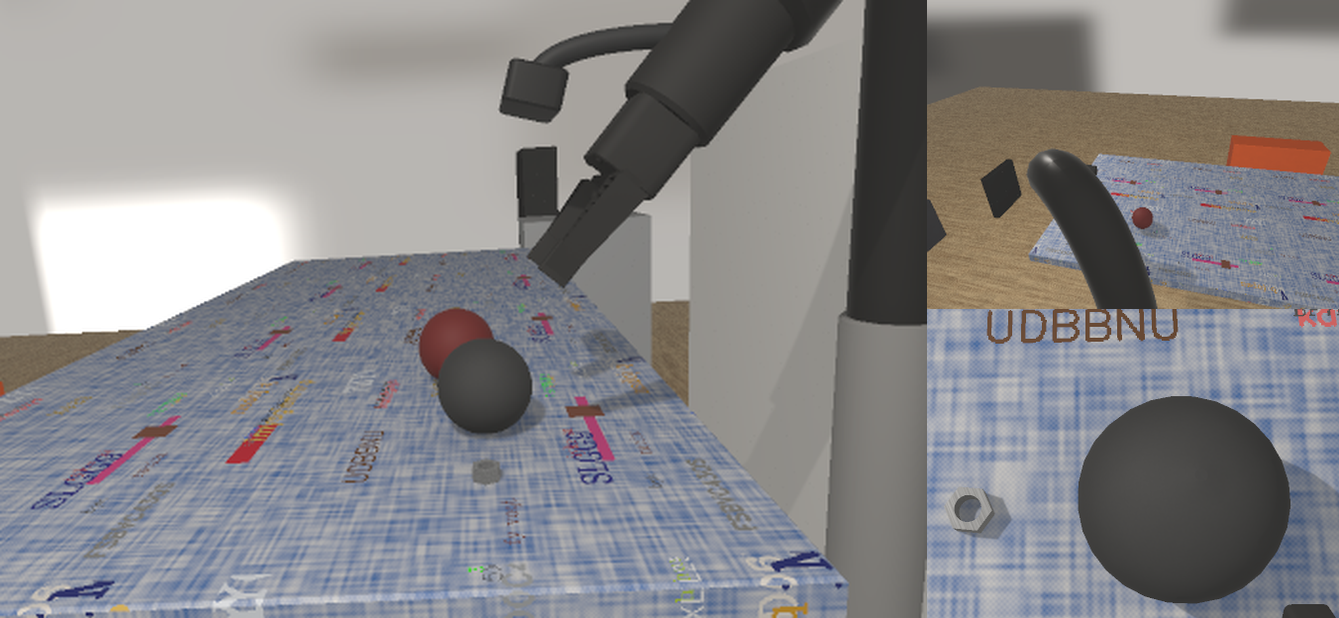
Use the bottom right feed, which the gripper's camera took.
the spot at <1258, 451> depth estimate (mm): 161
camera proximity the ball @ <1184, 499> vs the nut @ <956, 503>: ball
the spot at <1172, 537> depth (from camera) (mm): 150
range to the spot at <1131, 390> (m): 0.226
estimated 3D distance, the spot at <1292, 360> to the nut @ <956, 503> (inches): 5.8
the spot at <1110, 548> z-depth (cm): 16.1
